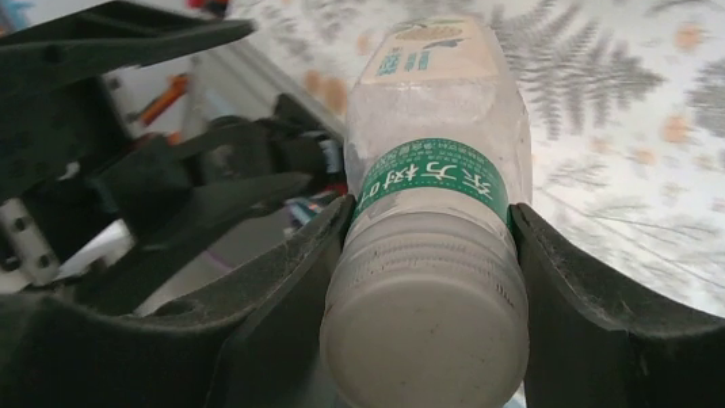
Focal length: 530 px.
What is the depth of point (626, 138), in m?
0.36
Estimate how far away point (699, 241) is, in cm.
33.6
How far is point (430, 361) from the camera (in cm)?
10.0
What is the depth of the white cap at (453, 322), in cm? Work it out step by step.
Physical size: about 3.8 cm
Edges: (323, 322), (526, 322)
Apparent size = 526 - 323 = 203 px
Distance from the camera = focal length * physical size / apparent size = 530 * 3.8 / 203 = 9.9 cm
